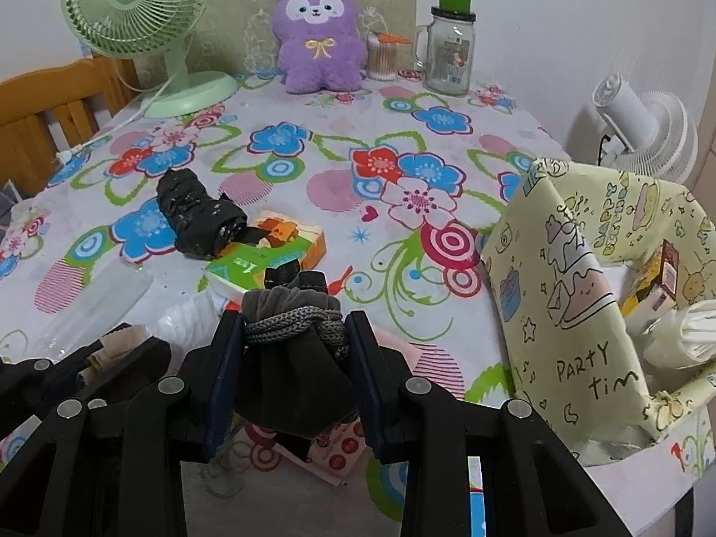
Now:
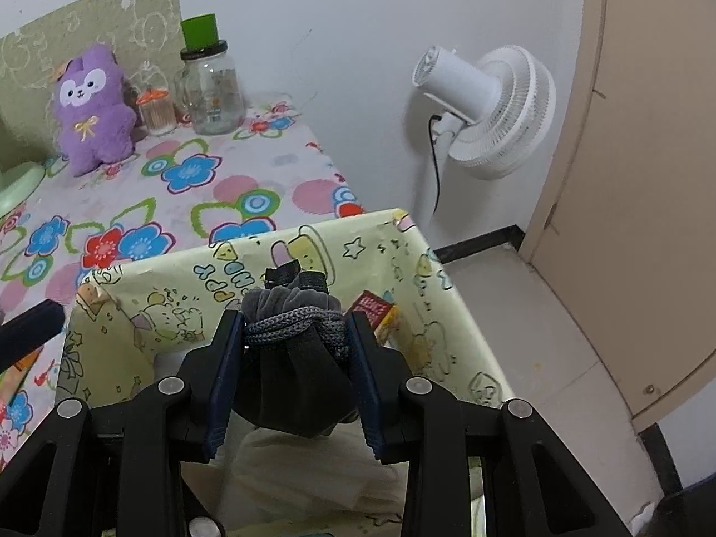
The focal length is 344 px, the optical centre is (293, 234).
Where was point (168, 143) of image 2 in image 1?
[399, 89]
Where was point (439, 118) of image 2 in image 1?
[608, 139]
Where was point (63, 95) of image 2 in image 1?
[291, 10]
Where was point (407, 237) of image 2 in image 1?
[692, 206]
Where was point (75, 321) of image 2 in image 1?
moved
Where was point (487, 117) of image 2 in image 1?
[644, 149]
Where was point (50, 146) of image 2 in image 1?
[241, 62]
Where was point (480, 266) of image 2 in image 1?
hidden
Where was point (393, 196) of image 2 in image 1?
hidden
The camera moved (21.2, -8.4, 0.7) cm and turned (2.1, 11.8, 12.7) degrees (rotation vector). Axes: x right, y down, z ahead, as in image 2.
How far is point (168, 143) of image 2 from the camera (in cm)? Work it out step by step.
Same point in image 1: (399, 89)
Lens distortion: too large to triangulate
Estimated depth: about 51.4 cm
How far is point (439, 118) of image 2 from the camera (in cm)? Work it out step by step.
Same point in image 1: (608, 139)
Lens distortion: too large to triangulate
Estimated depth: about 58.6 cm
